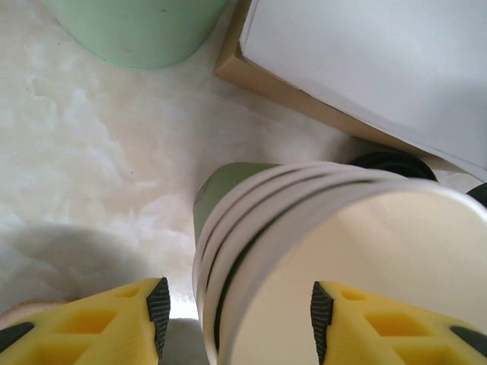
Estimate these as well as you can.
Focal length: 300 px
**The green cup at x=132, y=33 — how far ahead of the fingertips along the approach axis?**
Approx. 2.6in

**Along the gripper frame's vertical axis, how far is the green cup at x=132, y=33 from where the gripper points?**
Up 2.9in

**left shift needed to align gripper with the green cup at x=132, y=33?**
Yep

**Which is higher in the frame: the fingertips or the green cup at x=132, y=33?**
The green cup at x=132, y=33

